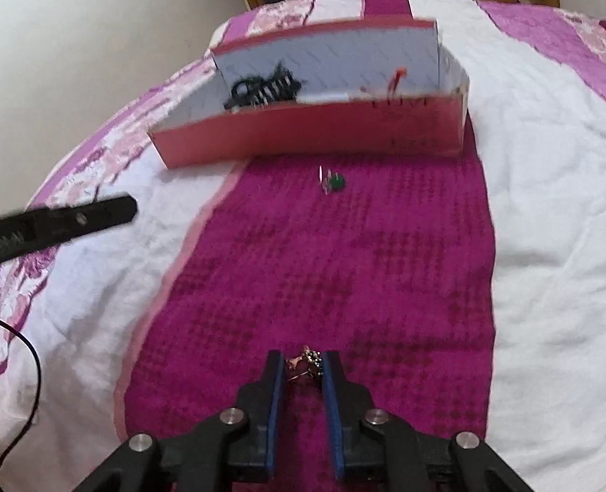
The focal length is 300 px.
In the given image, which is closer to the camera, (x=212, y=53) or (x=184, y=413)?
(x=184, y=413)

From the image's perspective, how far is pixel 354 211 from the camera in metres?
0.17

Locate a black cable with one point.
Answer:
(39, 384)

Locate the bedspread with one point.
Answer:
(569, 262)

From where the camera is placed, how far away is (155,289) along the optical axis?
0.573 ft

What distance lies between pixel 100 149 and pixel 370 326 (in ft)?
1.92

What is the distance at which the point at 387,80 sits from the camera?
0.30 m

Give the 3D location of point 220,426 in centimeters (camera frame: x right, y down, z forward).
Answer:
(-2.1, 4.6, 6.5)

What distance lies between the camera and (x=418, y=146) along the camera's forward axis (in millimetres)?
193

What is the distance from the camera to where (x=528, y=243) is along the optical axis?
125 mm

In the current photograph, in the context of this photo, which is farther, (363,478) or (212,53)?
(212,53)

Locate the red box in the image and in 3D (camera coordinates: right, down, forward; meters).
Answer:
(300,137), at (-0.002, -0.081, 0.215)

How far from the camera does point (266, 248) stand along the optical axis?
168 millimetres

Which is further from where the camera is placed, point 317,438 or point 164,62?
point 164,62

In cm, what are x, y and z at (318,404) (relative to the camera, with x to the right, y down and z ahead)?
(0.6, 6.3, 10.8)

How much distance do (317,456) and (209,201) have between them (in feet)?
0.60

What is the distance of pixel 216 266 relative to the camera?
0.17m

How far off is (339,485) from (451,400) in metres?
0.05

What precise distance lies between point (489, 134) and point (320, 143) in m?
0.14

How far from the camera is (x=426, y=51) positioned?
0.25 m
